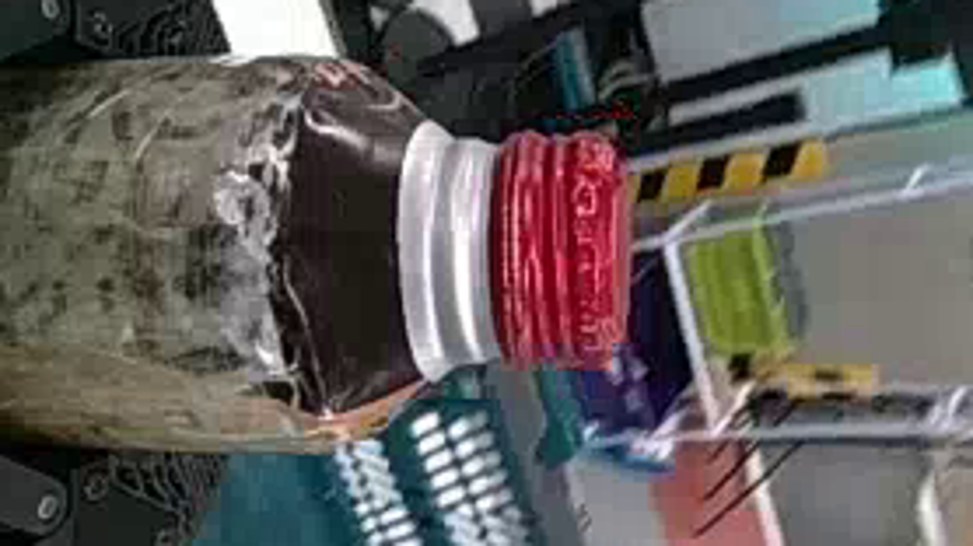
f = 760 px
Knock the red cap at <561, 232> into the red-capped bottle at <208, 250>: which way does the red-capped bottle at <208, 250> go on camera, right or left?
left
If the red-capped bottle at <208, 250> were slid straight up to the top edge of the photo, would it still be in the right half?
no
